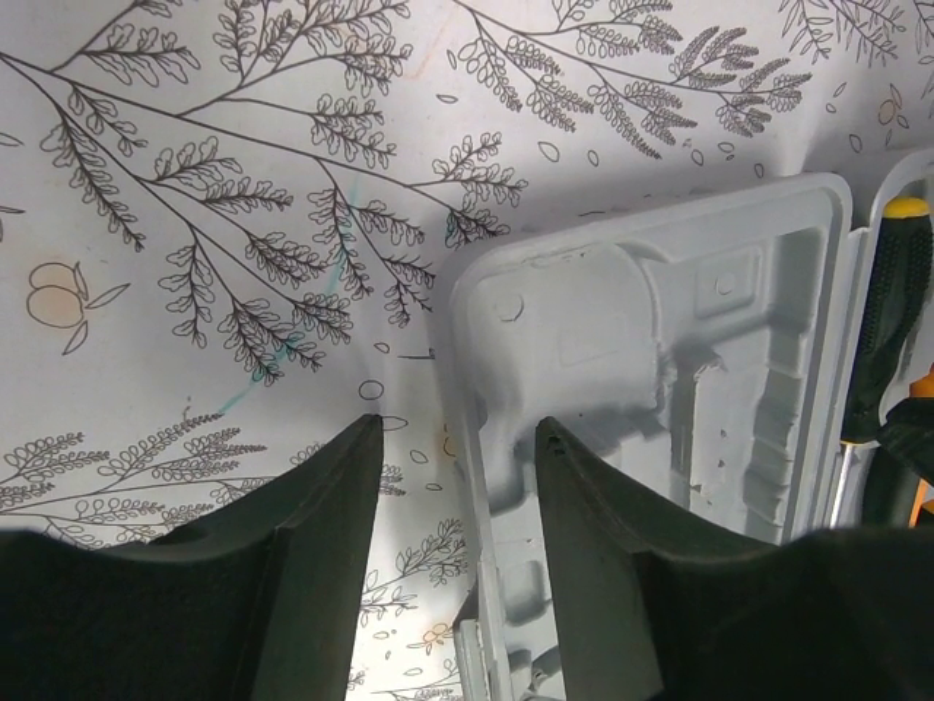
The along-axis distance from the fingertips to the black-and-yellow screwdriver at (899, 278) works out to 4.4 cm.
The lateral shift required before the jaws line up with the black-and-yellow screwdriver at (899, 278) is 13.2 cm to the right.
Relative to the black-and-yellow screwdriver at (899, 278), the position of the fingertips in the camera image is lower.
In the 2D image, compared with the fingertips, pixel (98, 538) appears lower.
